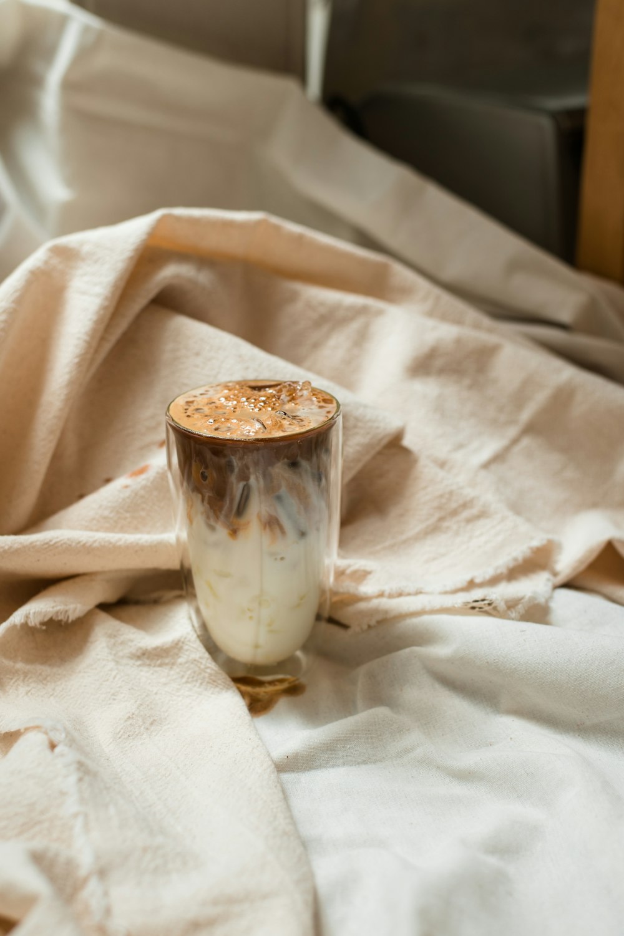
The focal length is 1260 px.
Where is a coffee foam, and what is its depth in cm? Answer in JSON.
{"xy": [252, 410], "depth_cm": 61.2}
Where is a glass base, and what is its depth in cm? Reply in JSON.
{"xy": [256, 669], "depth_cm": 65.4}
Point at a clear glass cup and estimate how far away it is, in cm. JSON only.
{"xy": [256, 540], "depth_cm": 60.6}
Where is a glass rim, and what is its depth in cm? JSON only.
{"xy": [253, 437], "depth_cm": 58.2}
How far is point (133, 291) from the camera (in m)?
0.735
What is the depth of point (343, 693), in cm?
65.0
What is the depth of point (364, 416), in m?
0.716
